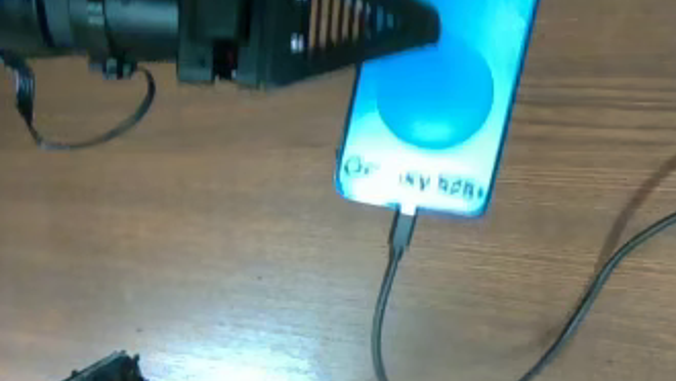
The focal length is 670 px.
**Question:** Determine whether the spot at (66, 349) or the spot at (195, 23) is closer to the camera.
**Answer:** spot at (195, 23)

**Question:** Determine whether the spot at (259, 50) or the spot at (648, 287) is closer to the camera.
**Answer:** spot at (259, 50)

**Question:** Determine whether the spot at (291, 377) or the spot at (76, 78) is closer to the camera.
**Answer:** spot at (291, 377)

**Question:** Please give distance of the spot at (66, 349) from the spot at (648, 287). Answer in mm. No need to be exact. Number only.
**Answer:** 510

**Question:** Tell me the distance from the camera to the spot at (631, 273). Answer in mm. No need to be exact. Number only.
**Answer:** 349

**Question:** What is the direct line distance between the spot at (76, 78) and the spot at (259, 50)? Answer in mm. No need to be exact. Number only.
**Answer:** 412

